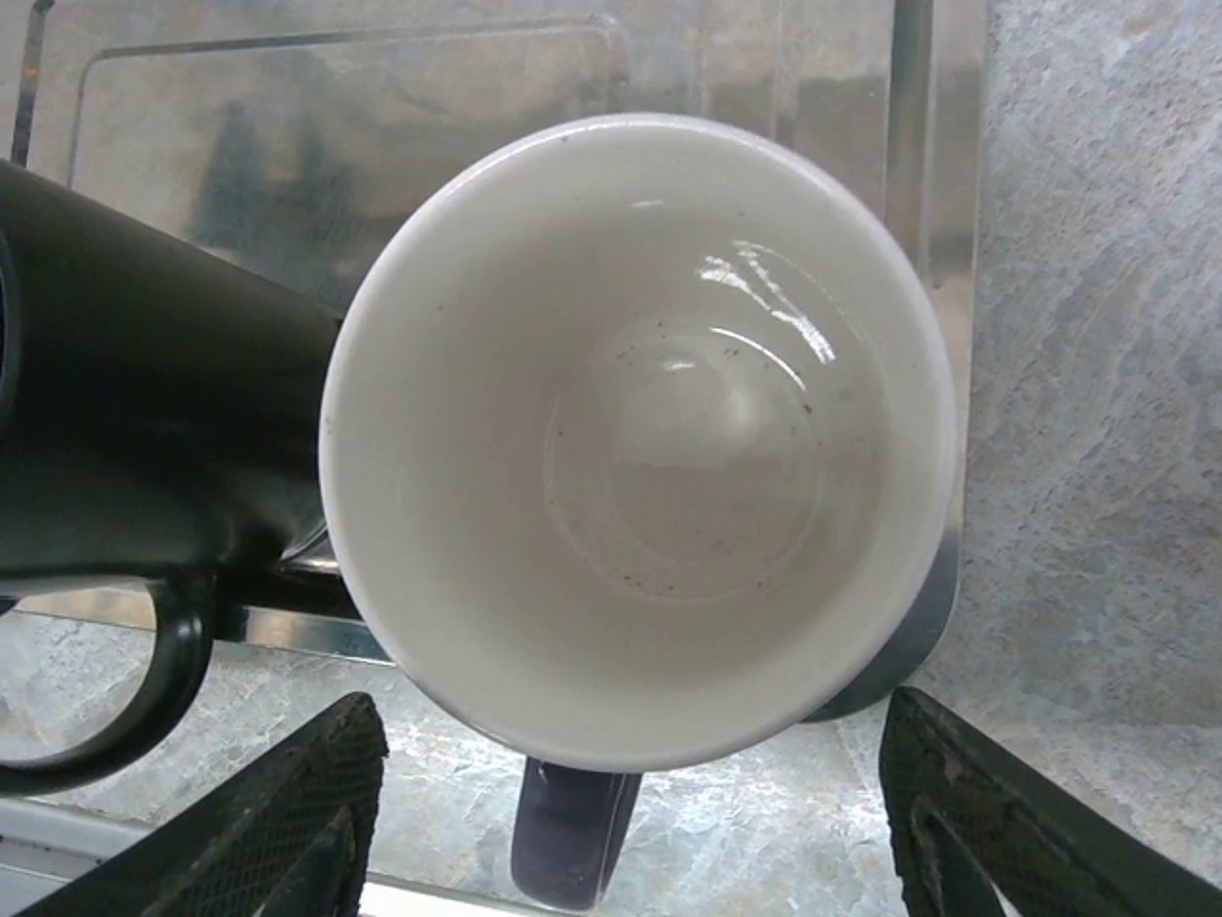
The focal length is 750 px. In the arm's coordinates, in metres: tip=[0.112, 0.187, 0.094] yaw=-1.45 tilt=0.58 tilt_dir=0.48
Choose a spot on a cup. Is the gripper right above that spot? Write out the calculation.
Cup: at (640, 430)
Spot straight below the gripper: (639, 726)
Offset right in the picture ≈ -0.014 m
Offset up in the picture ≈ 0.047 m
Picture right, in the arm's axes = (cos(yaw), sin(yaw)) = (cos(-1.45), sin(-1.45)) = (0.121, -0.993)
Picture up, in the arm's axes = (-sin(yaw), cos(yaw)) = (0.993, 0.121)
Move = offset right × picture right + offset up × picture up = -0.014 × (0.121, -0.993) + 0.047 × (0.993, 0.121) = (0.045, 0.020) m
Goal = tip + move = (0.112, 0.187) + (0.045, 0.020) = (0.157, 0.207) m
Length of the move = √(0.045² + 0.020²) = 0.049 m
Lined up (within 0.02 m)? 0.049 ≥ 0.02, so no
